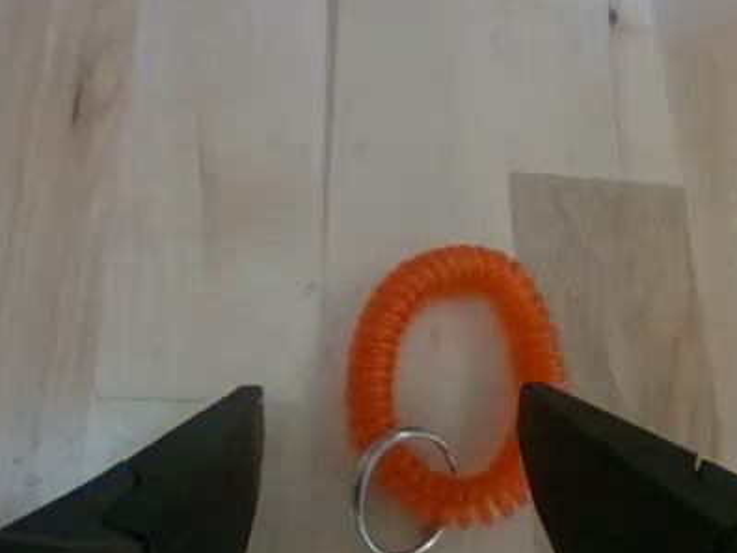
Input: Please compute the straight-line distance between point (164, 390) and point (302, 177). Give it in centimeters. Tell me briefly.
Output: Straight-line distance, point (164, 390) to point (302, 177): 5.4 cm.
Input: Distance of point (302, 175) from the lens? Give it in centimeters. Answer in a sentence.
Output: Looking through the camera, point (302, 175) is about 13.4 cm away.
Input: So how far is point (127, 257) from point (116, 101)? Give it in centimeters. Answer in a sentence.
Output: As the crow flies, point (127, 257) to point (116, 101) is 3.6 cm.
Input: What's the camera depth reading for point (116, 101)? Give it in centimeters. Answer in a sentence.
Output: Measured from the camera, point (116, 101) is 13.1 cm away.
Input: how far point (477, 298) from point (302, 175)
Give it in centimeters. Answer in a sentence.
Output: A straight line from point (477, 298) to point (302, 175) would be 4.7 cm long.
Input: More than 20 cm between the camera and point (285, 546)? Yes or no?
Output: no
